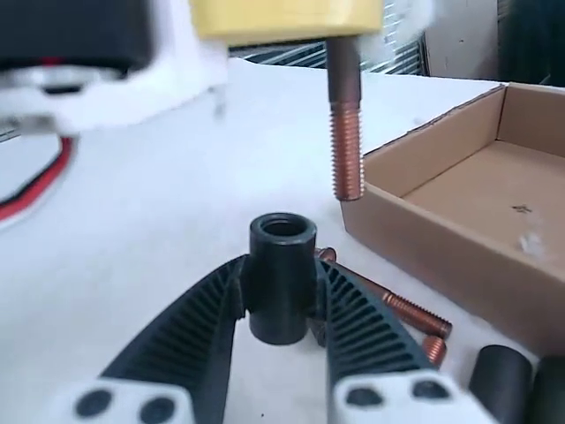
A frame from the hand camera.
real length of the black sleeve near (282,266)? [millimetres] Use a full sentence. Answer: Along its longest axis, the black sleeve near (282,266) measures 40 mm.
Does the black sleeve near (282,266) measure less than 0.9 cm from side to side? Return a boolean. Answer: false
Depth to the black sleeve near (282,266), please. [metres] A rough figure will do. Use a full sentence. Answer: The z-distance from the camera to the black sleeve near (282,266) is 0.11 m.
